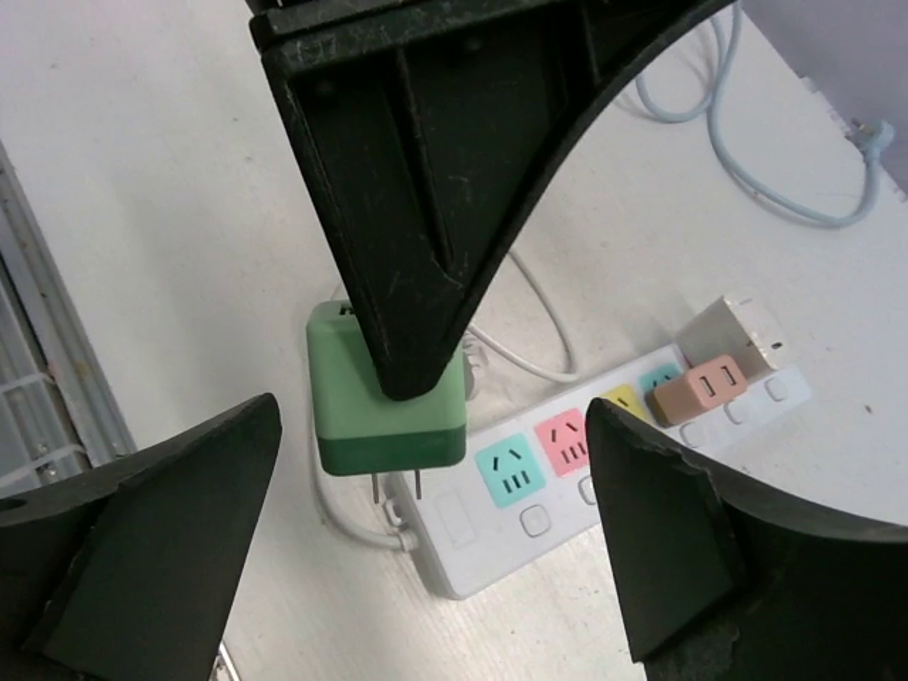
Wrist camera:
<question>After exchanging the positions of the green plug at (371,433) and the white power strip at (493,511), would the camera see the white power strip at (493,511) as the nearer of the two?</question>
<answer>yes</answer>
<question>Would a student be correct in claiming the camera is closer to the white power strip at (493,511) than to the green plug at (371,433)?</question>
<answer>no</answer>
